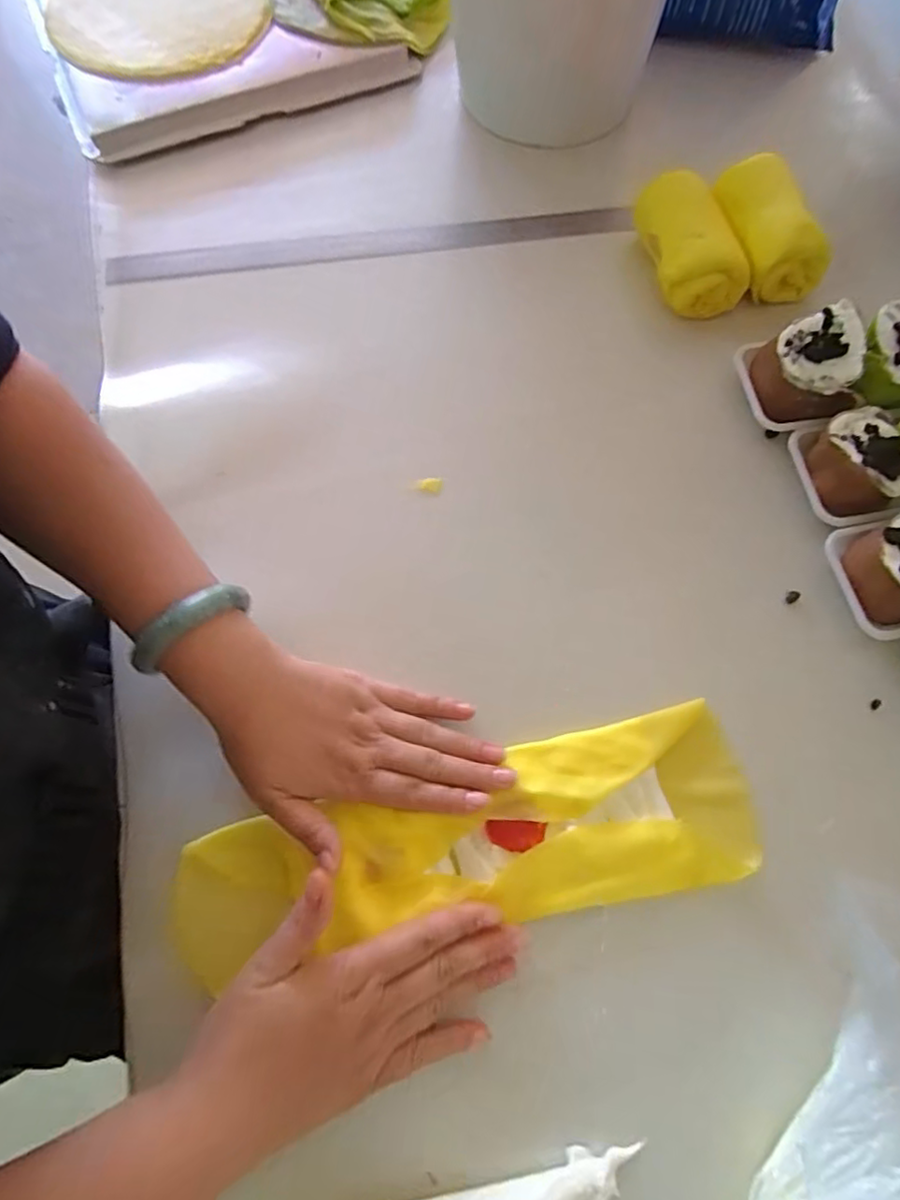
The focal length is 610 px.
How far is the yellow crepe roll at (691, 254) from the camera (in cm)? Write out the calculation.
Endpoints: (658, 176), (721, 316)
True span ≈ 12.4 cm
Span in pixels = √((721 - 658)² + (316 - 176)²) = 154 px
Depth = focal length · true span / span in pixels = 610 · 12.4 / 154 = 49.1 cm
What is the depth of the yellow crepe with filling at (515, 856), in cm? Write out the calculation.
Endpoints: (171, 911), (746, 787)
True span ≈ 34.6 cm
Span in pixels = √((746 - 171)² + (911 - 787)²) = 588 px
Depth = focal length · true span / span in pixels = 610 · 34.6 / 588 = 35.9 cm
